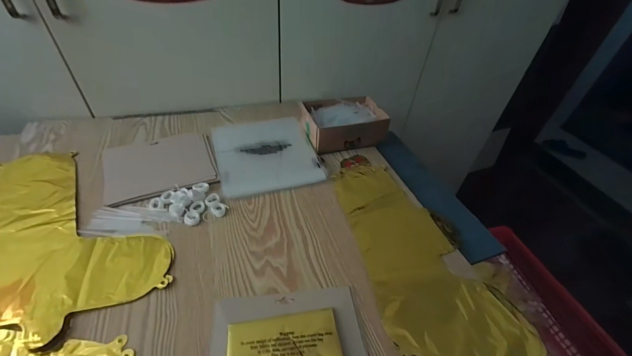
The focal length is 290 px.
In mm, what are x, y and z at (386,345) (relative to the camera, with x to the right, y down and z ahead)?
(93, 222, 386)

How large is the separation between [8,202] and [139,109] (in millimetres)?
320

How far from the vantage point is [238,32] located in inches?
27.15

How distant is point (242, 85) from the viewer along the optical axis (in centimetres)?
74.1

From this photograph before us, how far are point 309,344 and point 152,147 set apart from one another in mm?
532

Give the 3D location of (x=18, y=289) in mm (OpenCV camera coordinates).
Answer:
(-409, 153, 401)

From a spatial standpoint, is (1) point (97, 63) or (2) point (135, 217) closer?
(2) point (135, 217)

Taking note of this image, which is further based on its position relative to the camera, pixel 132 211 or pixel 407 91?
pixel 407 91

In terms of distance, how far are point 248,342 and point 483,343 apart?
1.026 ft

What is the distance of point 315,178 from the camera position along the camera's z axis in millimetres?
607

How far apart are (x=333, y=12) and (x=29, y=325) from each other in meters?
1.001

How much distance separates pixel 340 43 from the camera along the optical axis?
0.981m

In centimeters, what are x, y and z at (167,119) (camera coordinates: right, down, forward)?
(-37.6, -14.7, 73.7)

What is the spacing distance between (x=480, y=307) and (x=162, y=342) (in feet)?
1.454

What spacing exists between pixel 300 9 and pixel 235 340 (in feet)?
3.077

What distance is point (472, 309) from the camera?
16.67 inches

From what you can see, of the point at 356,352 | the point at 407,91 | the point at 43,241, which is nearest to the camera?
the point at 356,352

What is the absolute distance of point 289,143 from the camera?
679 mm

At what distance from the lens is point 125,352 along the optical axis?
1.177 ft

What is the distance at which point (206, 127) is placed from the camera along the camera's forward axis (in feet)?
2.374

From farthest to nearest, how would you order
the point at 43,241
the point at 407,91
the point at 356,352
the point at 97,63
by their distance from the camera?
the point at 407,91, the point at 97,63, the point at 43,241, the point at 356,352

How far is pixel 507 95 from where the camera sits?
46.41 inches

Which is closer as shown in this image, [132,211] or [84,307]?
[84,307]
